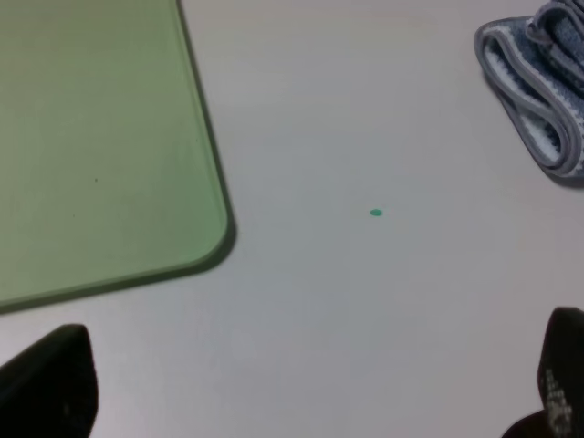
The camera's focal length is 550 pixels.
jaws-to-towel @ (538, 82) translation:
181 millimetres right; 8 millimetres up; 327 millimetres forward
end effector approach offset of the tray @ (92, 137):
307 millimetres
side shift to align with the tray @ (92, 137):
154 millimetres left
